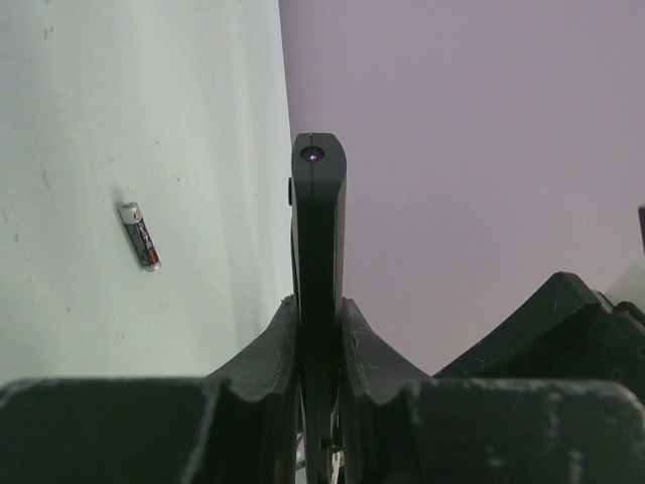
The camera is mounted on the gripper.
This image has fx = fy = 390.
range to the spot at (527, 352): 178 millimetres
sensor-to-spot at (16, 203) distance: 152 millimetres
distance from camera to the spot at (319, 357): 108 millimetres
